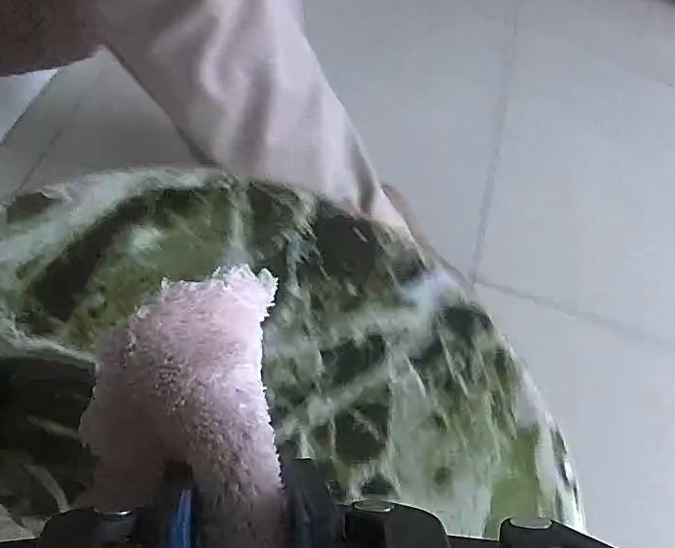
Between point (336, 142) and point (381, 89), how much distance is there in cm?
38.0

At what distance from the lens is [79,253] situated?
257 mm

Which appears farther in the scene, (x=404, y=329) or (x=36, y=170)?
(x=36, y=170)

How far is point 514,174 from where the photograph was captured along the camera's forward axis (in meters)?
0.984

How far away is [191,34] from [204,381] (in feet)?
1.516

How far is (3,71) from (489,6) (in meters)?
0.942

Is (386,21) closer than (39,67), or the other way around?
(39,67)

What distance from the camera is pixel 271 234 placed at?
27.3 cm

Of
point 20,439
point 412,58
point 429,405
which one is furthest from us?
point 412,58

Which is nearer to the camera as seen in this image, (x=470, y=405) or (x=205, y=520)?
(x=205, y=520)

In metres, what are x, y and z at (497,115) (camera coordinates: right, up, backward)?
(0.246, 0.240, -1.051)

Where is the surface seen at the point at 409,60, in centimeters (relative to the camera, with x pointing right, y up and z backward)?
(11.9, 33.6, -109.6)

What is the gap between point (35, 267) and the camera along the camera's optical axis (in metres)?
0.251

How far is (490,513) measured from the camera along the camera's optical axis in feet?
0.728

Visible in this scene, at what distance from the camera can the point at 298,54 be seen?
24.94 inches

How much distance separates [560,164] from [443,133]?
0.591 feet

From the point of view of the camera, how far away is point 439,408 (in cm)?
24.1

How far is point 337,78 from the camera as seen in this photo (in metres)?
1.051

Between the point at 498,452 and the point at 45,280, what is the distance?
174 millimetres

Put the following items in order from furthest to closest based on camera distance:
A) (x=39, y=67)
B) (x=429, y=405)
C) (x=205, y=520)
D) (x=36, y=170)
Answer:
1. (x=36, y=170)
2. (x=39, y=67)
3. (x=429, y=405)
4. (x=205, y=520)

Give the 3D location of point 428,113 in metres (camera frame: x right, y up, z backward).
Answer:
(0.137, 0.236, -1.033)

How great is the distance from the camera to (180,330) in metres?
0.137

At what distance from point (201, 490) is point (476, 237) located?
2.701 ft
